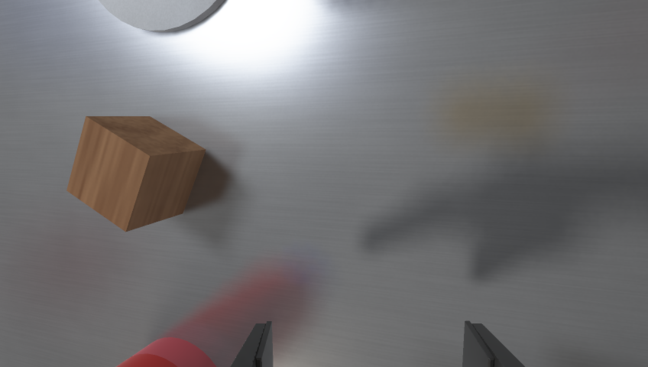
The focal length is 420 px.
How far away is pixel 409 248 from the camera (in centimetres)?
15.0

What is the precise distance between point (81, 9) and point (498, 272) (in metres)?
0.205

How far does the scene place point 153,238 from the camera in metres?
0.192

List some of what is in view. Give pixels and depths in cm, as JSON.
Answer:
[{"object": "block", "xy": [134, 170], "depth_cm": 14.9}]

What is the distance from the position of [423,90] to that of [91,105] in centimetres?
15.1

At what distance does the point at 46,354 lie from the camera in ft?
0.761

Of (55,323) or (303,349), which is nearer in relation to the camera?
(303,349)

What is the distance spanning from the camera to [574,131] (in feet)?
0.414

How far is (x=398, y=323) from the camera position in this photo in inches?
6.12

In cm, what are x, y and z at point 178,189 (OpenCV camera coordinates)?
(-6.0, 0.3, 17.1)

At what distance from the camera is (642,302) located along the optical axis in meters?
0.126

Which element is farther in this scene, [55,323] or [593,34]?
[55,323]

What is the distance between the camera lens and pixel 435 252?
0.147 metres

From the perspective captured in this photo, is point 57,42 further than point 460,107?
Yes

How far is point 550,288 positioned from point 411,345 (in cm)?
5.2

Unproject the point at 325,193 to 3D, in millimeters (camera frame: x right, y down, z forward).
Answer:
(0, 4, 158)

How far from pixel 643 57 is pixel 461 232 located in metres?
0.072

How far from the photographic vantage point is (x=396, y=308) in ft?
0.508
